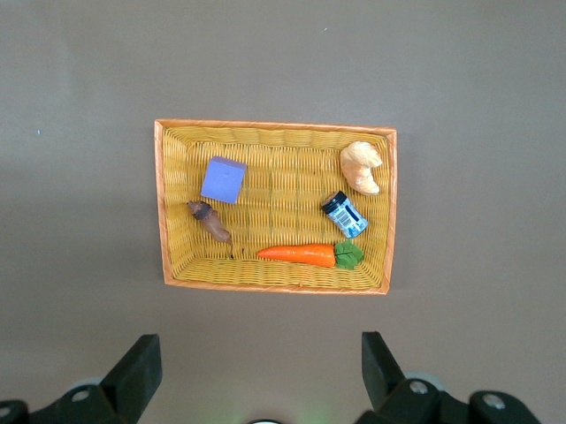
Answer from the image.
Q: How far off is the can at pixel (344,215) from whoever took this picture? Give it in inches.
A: about 23.3 in
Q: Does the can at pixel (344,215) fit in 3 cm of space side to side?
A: no
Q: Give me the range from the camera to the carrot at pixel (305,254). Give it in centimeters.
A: about 62.0 cm
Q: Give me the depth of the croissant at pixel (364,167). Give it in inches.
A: about 21.8 in
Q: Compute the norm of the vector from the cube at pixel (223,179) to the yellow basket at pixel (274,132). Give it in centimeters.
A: about 11.4 cm
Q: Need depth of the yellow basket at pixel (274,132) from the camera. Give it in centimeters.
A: about 55.4 cm
